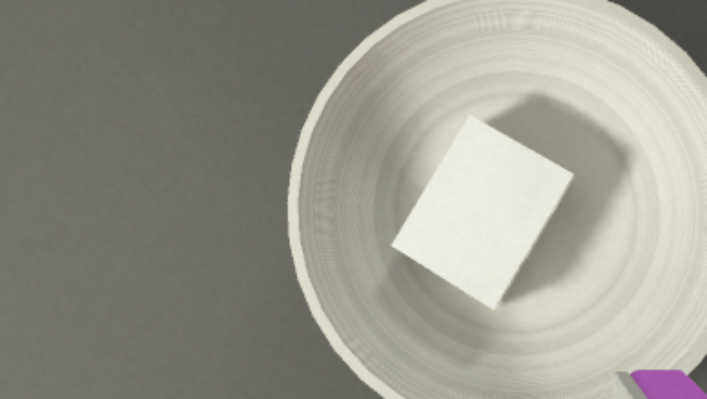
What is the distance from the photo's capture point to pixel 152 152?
29.5 centimetres

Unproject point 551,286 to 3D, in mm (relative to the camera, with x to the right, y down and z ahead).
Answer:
(58, 25, 259)

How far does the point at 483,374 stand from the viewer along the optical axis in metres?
0.250

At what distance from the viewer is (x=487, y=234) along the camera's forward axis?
9.64 inches

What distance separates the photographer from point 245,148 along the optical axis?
0.944ft

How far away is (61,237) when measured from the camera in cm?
29.9

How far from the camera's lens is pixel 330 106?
0.250 metres

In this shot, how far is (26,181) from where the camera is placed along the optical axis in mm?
304

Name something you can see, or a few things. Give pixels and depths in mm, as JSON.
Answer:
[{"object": "block", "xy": [483, 212], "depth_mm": 246}, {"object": "bowl", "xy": [596, 259], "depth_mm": 256}]

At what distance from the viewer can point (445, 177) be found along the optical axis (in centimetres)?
24.9
